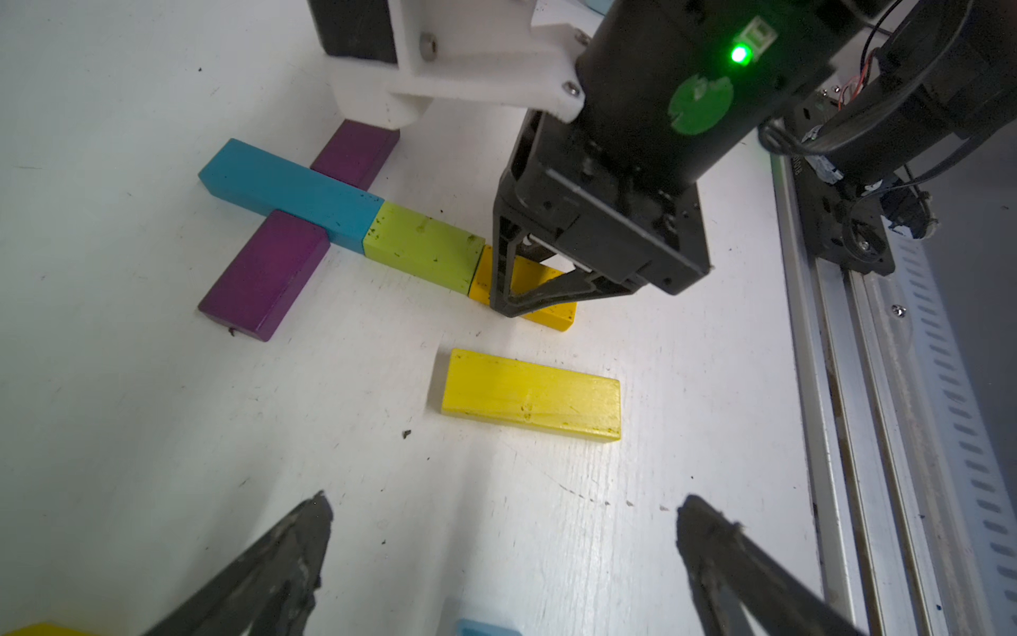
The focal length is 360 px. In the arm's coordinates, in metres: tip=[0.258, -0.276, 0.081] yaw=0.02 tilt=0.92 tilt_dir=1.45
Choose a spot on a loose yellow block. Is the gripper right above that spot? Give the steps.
Loose yellow block: at (531, 393)
Going straight down, the gripper lands at: (472, 506)
Gap right in the image ≈ 0.026 m
Gap up in the image ≈ 0.046 m
Image right, in the arm's axes = (cos(yaw), sin(yaw)) = (cos(0.02), sin(0.02)) = (1.000, 0.020)
Image up, in the arm's axes = (-sin(yaw), cos(yaw)) = (-0.020, 1.000)
Move = gap right × image right + gap up × image up = 0.026 × (1.000, 0.020) + 0.046 × (-0.020, 1.000) = (0.025, 0.047) m
Goal = tip + move = (0.258, -0.276) + (0.025, 0.047) = (0.283, -0.229) m
Distance to move = √(0.025² + 0.047²) = 0.053 m
Lined up (within 0.02 m)? 0.053 ≥ 0.02, so no
